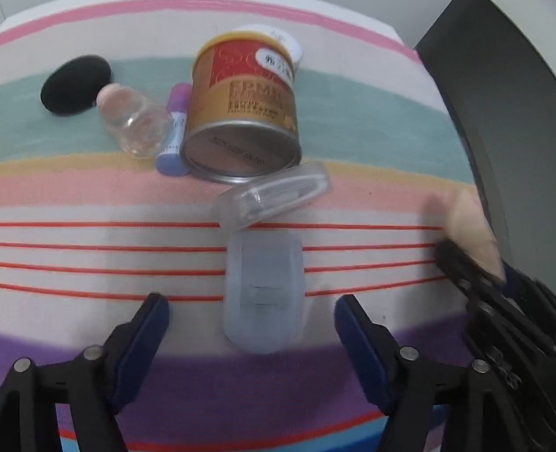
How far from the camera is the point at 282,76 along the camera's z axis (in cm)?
11.2

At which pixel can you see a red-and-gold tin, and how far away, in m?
(244, 116), 0.100 m

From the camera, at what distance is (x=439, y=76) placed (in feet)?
3.99

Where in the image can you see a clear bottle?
(134,120)

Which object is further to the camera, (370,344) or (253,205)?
(253,205)

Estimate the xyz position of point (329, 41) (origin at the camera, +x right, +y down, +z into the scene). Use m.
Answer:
(0.054, -0.175, 0.212)

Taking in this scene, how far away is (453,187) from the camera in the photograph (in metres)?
0.20

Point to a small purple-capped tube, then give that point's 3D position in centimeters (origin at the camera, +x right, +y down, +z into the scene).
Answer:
[175,129], at (-5.2, -5.0, 12.6)

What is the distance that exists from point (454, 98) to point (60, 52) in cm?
164.0

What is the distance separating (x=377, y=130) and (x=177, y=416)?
0.732ft

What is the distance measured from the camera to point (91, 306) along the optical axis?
102 mm

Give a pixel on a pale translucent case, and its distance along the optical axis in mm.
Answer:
(264, 287), 127 mm

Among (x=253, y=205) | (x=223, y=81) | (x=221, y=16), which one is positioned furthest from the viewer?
(x=221, y=16)

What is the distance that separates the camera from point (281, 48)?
11.6 centimetres

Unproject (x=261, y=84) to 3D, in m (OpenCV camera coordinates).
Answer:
(-0.006, -0.060, 0.104)

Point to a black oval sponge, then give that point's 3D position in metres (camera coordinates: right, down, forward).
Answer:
(75, 85), at (-0.132, -0.096, 0.125)

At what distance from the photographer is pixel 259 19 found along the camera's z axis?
0.640ft

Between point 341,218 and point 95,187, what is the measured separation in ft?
0.45

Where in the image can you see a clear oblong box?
[275, 195]

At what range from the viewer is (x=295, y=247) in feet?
0.46

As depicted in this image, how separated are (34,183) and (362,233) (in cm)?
19.6

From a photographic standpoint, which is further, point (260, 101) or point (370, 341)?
point (260, 101)

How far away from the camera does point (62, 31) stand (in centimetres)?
13.6
